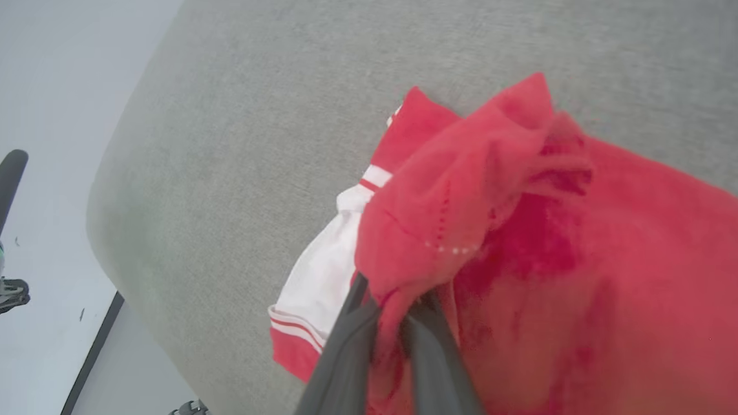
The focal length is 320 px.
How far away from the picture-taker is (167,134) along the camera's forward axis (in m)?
0.336

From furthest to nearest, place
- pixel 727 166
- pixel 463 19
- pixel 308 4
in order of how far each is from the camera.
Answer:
1. pixel 308 4
2. pixel 463 19
3. pixel 727 166

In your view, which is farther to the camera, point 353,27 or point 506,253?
point 353,27

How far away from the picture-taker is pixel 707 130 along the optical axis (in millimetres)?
126

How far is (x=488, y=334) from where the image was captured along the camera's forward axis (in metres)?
0.149

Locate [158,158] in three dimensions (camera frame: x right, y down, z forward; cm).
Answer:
(-21.6, -5.0, 33.3)

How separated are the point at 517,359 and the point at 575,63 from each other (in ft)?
0.497

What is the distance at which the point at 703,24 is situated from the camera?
0.137 metres

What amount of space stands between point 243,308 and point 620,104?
0.864ft

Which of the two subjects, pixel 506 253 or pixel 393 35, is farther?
pixel 393 35

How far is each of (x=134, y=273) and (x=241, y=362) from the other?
188 millimetres

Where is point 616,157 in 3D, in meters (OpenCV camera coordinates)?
(0.112, -0.023, 0.136)

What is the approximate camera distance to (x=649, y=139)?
0.443 feet

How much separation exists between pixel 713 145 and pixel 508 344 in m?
0.124

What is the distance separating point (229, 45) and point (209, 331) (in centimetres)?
27.2

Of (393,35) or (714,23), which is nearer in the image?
(714,23)

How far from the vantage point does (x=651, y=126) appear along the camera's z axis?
0.445 feet

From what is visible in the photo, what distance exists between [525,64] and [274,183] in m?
0.180

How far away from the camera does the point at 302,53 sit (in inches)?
10.26

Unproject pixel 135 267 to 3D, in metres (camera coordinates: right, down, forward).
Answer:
(-0.243, 0.063, 0.338)

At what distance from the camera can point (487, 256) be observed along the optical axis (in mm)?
154

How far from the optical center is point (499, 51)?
0.590 feet

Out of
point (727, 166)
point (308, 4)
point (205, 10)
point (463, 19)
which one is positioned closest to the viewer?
point (727, 166)
